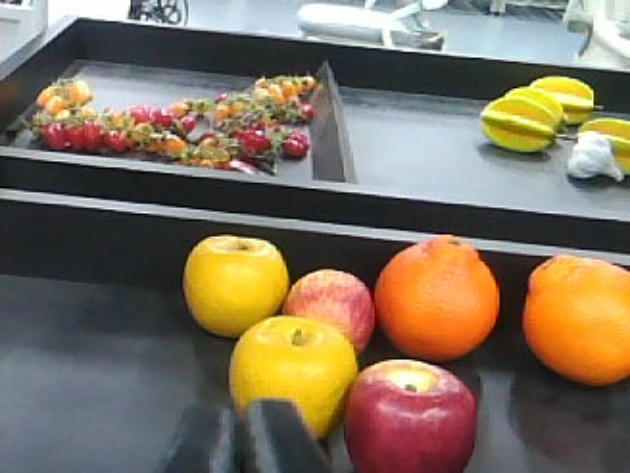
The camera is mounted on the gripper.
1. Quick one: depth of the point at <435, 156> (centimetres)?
126.3
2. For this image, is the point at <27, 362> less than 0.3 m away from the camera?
no
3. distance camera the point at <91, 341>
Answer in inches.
28.1
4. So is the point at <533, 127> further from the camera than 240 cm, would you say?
no
